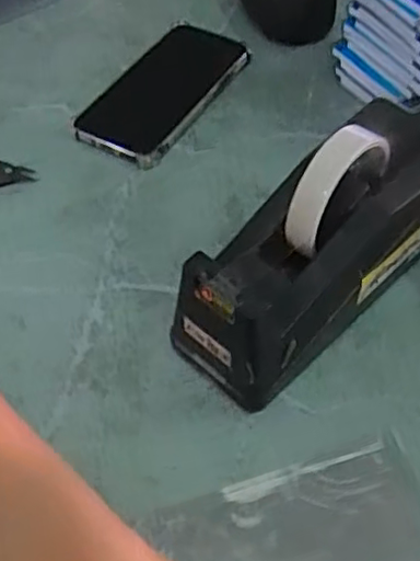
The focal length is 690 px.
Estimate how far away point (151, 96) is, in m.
0.58
